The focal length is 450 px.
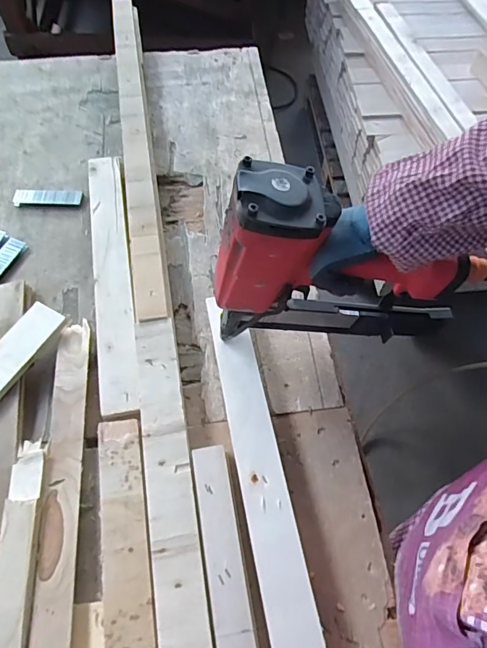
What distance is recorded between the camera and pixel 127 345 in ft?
1.944

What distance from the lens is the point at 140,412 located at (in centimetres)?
54.0

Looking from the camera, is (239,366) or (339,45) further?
(339,45)

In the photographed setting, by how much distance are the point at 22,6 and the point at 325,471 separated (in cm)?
190.0

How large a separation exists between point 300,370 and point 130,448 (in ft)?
0.768

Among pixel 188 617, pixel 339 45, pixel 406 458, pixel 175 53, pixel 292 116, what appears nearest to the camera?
pixel 188 617

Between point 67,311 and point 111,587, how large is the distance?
1.179 ft

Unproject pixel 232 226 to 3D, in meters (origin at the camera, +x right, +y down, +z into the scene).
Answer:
(-0.009, -0.084, 0.396)

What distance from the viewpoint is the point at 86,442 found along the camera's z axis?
53.9 cm

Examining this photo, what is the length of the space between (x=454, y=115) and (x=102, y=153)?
0.840m

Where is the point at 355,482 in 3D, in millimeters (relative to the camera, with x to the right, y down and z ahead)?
(131, 187, 520)

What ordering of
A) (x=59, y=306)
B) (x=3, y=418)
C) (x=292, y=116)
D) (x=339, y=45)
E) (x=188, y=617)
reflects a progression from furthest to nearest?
1. (x=292, y=116)
2. (x=339, y=45)
3. (x=59, y=306)
4. (x=3, y=418)
5. (x=188, y=617)

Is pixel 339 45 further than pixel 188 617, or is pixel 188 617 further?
pixel 339 45

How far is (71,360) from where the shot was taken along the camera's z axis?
57.0 centimetres

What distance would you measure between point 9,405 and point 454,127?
1.091 m

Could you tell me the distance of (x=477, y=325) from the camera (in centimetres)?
128.3

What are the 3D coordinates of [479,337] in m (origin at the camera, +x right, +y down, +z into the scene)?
(0.679, 0.039, 1.293)

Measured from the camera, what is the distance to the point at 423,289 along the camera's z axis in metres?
0.479

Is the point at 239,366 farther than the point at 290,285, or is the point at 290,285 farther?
the point at 239,366

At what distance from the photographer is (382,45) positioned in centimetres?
124.9

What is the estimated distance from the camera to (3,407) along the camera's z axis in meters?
0.535

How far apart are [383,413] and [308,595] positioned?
0.827 metres

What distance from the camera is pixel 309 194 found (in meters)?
0.391
